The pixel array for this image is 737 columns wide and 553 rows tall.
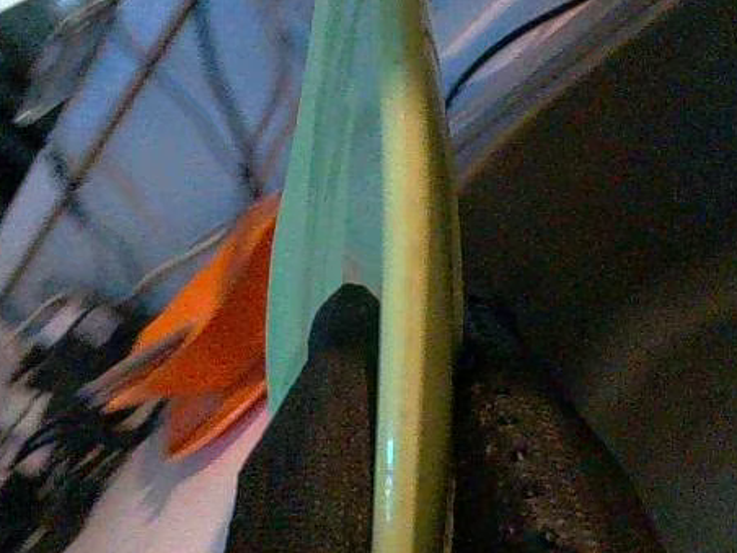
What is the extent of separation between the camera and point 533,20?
0.399 metres

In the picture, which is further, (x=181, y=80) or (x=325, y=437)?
(x=181, y=80)

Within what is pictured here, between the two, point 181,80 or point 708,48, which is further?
point 181,80

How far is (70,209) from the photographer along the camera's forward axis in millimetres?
666

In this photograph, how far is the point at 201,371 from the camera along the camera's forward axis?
39.9cm

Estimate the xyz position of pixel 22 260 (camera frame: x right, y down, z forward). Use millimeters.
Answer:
(-412, -20, 766)

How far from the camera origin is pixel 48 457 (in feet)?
2.011

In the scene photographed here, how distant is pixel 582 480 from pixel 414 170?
36 millimetres

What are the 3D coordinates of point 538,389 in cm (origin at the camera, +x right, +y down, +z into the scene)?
(1.8, 1.2, 7.0)

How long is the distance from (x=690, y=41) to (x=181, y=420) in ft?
1.268

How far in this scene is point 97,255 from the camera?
2.324 ft

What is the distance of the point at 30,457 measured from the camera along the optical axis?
649 millimetres

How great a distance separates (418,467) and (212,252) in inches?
23.04

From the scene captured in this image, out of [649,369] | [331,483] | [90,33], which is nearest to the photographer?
[331,483]

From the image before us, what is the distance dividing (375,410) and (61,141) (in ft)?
2.013

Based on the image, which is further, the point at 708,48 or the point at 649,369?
the point at 649,369

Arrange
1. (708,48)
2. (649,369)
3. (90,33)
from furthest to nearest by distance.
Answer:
(90,33) → (649,369) → (708,48)

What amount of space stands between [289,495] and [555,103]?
1.062ft

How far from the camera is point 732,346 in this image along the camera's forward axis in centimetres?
34.9

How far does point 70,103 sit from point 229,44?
0.589ft

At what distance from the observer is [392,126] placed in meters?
0.072

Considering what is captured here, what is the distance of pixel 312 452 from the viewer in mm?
64

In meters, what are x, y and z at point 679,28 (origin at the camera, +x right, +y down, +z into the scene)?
(0.148, -0.119, 0.308)
